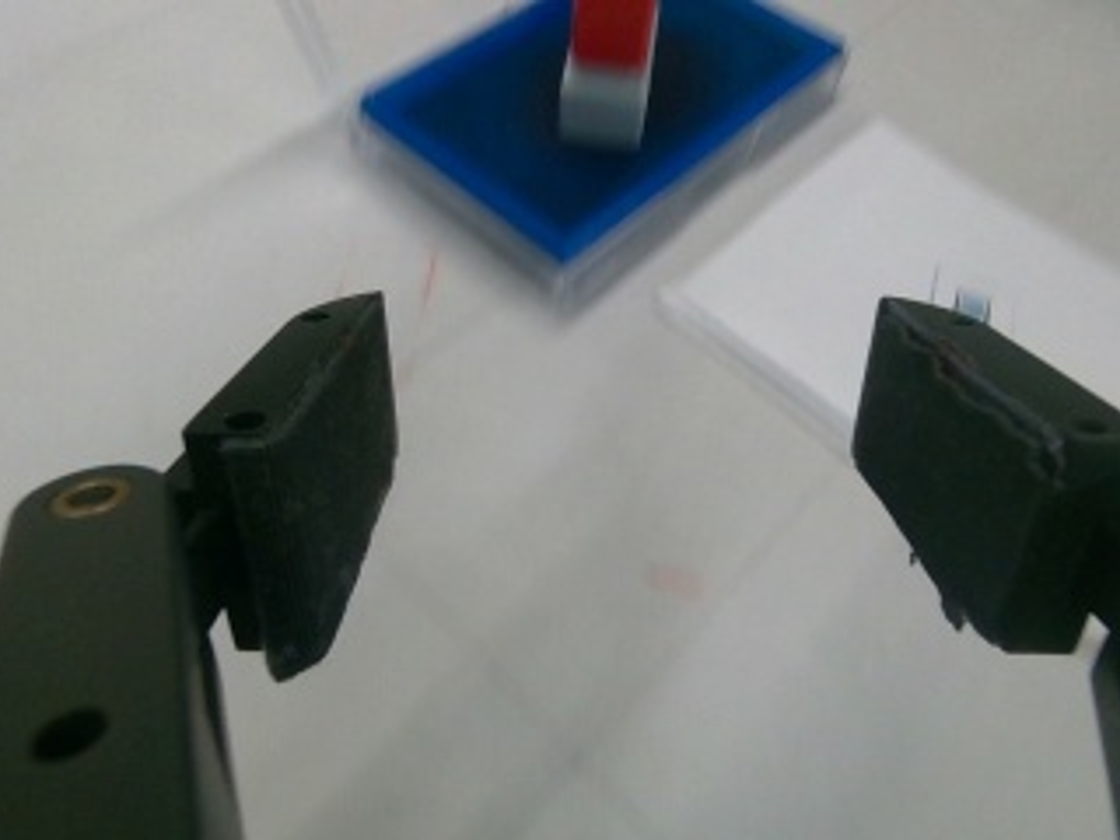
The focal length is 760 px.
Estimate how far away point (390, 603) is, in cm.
15.7
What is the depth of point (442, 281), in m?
0.202
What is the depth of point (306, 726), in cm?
14.5
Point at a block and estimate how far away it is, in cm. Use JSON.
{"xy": [607, 71], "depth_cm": 20.8}
